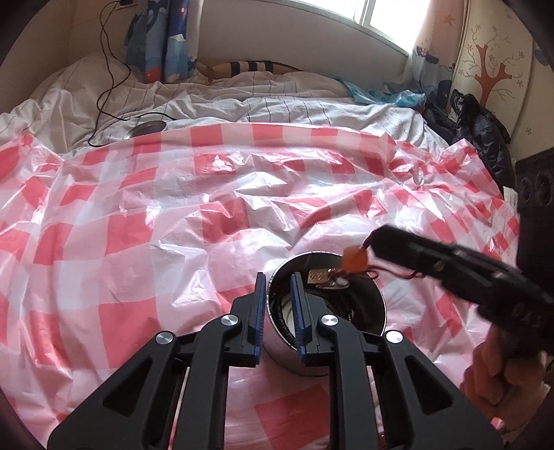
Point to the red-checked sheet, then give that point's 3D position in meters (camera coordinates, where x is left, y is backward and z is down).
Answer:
[139,225], at (0.146, -0.195, -0.001)

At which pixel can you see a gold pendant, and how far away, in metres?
(320, 277), 0.186 metres

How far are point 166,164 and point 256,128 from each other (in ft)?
0.589

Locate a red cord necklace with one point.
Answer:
(373, 274)

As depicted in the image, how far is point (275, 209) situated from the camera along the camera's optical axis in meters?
0.269

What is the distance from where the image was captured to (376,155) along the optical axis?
432 millimetres

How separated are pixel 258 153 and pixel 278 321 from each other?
0.260 meters

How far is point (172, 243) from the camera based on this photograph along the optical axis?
7.46 inches

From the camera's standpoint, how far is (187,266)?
18.2cm

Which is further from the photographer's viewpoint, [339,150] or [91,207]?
[339,150]

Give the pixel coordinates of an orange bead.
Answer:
(353, 258)

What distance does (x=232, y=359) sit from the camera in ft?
0.215

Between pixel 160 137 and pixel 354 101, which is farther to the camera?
pixel 354 101

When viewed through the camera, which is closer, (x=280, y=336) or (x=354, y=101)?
(x=280, y=336)

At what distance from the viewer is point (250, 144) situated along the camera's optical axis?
367 millimetres

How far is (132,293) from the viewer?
0.144 m

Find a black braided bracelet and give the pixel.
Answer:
[281, 320]

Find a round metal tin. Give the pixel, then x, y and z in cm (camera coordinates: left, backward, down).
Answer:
[376, 304], at (-8.5, -15.7, 6.7)

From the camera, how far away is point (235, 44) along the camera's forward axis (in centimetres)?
62.2

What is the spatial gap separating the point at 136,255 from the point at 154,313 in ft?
0.199

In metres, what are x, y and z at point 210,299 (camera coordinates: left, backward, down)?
(0.057, -0.172, 0.064)

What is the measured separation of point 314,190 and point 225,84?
1.838 ft

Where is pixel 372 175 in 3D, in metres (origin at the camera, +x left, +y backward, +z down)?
(-0.197, -0.396, -0.103)
